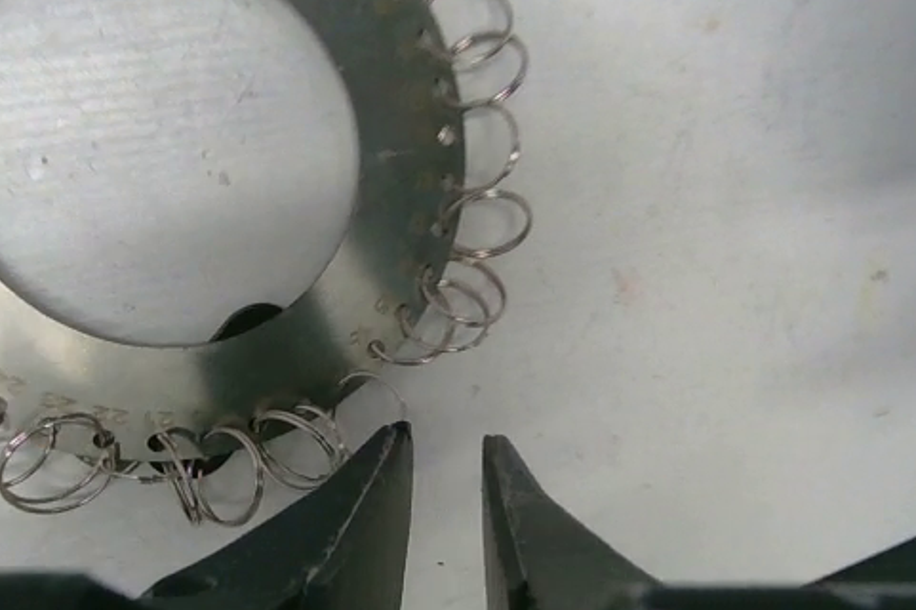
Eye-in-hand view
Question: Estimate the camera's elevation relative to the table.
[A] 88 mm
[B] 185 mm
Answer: [B] 185 mm

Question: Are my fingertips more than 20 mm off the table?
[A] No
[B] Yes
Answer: [B] Yes

